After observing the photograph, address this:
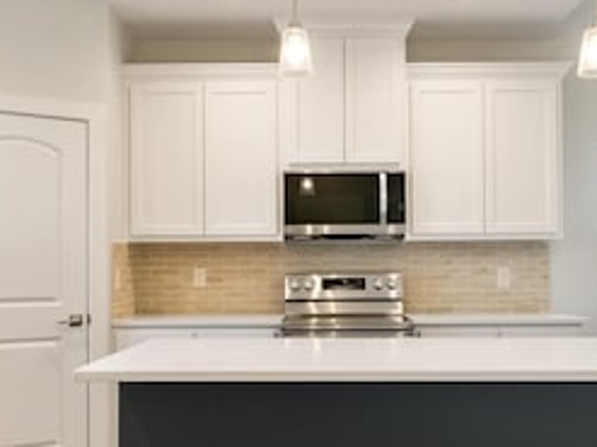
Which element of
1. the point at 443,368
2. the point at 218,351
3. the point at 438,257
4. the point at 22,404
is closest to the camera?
the point at 443,368

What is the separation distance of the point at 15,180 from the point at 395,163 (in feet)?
6.98

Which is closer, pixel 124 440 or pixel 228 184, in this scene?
pixel 124 440

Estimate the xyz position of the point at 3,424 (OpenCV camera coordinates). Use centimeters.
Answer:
(-151, 104, 401)

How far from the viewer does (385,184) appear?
4636 millimetres

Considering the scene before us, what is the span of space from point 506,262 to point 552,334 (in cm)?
72

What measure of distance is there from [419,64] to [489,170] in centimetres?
79

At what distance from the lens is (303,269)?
198 inches

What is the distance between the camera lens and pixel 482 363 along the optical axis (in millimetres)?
2234

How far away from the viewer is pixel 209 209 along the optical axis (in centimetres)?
477

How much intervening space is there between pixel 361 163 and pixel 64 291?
6.08 feet

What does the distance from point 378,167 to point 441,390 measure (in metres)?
2.48

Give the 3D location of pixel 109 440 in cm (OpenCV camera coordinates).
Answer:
(-105, 123, 435)

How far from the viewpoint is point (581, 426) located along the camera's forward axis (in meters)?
2.35

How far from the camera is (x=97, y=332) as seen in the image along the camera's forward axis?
14.1 ft

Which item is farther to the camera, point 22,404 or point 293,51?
point 22,404

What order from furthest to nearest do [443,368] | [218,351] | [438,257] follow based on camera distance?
[438,257] > [218,351] > [443,368]

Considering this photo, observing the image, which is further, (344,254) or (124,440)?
(344,254)

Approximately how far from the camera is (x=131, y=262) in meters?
5.01

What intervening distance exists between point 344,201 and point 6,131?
1900mm

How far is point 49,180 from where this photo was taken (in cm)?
422

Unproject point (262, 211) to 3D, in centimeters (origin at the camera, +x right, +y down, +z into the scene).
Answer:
(-21, -7, 475)

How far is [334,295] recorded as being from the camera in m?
4.84
